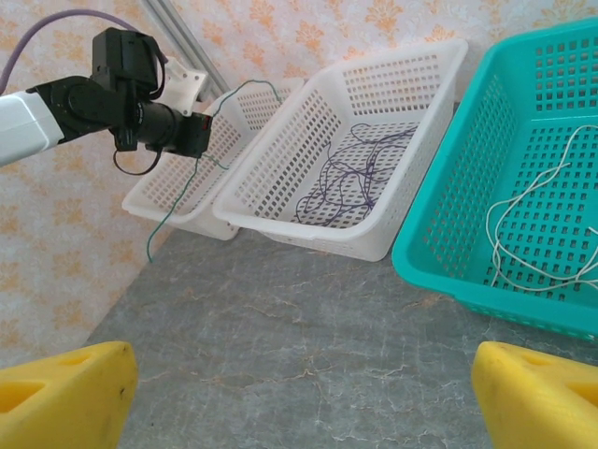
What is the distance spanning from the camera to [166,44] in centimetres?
74.0

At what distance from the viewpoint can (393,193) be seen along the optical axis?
0.358 metres

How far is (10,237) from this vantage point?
22.92 inches

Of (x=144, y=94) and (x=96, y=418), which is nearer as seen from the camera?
(x=96, y=418)

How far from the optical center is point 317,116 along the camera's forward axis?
2.049 feet

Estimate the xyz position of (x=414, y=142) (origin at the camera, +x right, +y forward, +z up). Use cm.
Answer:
(12.0, 39.1, 8.4)

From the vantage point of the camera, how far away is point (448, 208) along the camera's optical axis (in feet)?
1.148

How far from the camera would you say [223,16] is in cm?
67.3

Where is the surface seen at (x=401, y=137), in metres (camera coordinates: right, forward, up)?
(0.153, 0.568, 0.131)

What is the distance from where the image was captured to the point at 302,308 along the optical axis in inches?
17.85

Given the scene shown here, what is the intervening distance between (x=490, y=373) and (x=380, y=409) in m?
0.284

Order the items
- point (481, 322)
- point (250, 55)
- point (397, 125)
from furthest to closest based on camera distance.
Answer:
1. point (250, 55)
2. point (397, 125)
3. point (481, 322)

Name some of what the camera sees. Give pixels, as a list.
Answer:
- purple cables (355, 178)

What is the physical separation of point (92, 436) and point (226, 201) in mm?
445

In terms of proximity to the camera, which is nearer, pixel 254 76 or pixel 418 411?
pixel 418 411

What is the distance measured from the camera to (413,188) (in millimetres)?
438

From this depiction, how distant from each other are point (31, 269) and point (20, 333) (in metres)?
0.107

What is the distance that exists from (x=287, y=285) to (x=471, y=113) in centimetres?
30.2
